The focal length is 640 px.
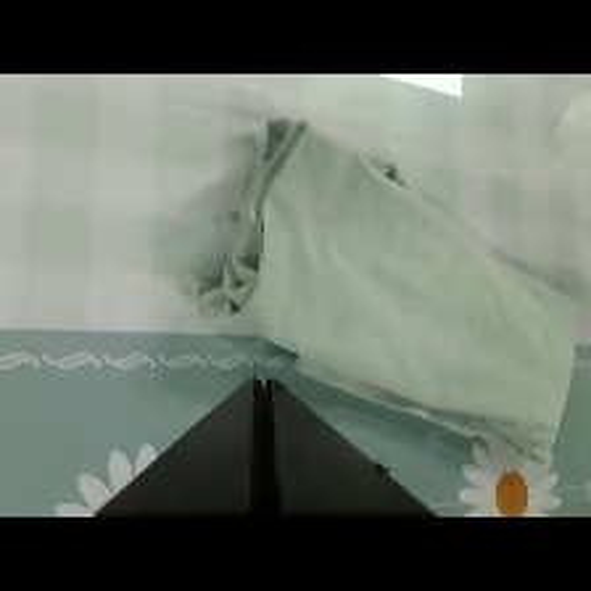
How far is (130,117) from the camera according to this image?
419 millimetres

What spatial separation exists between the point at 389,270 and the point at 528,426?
19.2 centimetres

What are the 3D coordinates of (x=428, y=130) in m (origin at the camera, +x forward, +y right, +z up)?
(0.544, 0.131, 0.151)

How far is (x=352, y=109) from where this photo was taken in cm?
50.9

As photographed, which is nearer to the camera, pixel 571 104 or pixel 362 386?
pixel 362 386

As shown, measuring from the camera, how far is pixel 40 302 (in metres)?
0.373

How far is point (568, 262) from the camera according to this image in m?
0.601

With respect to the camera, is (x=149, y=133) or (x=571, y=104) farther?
(x=571, y=104)

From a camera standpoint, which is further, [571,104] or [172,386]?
[571,104]

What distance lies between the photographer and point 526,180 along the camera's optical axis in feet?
1.938

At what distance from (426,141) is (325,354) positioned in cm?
21.6

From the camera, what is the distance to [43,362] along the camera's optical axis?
1.207 feet

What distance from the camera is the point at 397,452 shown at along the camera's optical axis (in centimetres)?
47.7

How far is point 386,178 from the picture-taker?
1.653ft

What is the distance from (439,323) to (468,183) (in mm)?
135

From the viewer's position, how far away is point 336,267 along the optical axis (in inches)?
18.42

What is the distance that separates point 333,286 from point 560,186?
294mm

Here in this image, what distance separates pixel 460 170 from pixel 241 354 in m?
0.270

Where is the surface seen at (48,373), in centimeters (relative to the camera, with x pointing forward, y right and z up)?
(36.8, -13.2, -3.9)

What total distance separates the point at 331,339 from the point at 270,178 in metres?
0.125

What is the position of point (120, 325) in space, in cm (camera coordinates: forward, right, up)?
(39.2, -9.6, -1.2)
